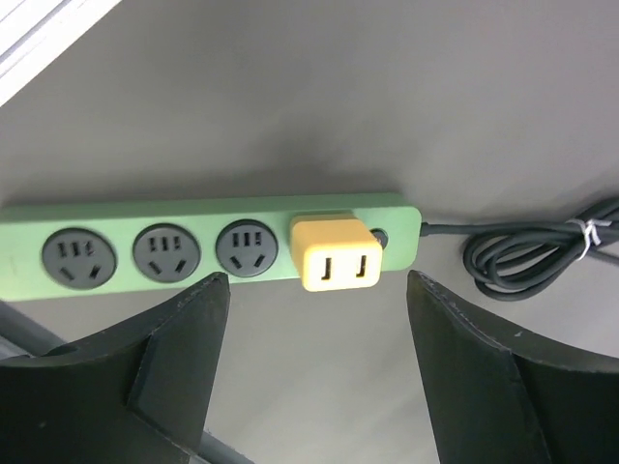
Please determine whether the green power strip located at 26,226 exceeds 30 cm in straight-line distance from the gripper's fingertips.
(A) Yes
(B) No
(B) No

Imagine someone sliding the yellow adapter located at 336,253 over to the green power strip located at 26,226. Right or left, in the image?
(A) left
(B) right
(A) left

